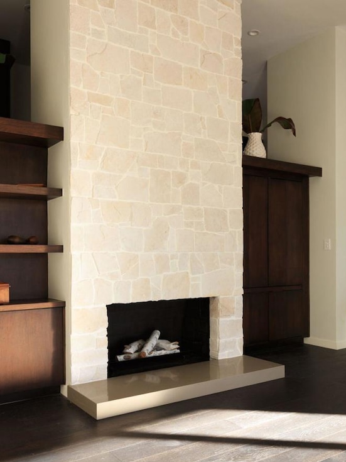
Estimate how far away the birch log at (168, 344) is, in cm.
409.8
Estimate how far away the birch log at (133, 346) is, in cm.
393.0
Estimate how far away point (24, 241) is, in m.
3.31
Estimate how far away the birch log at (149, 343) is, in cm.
395.2
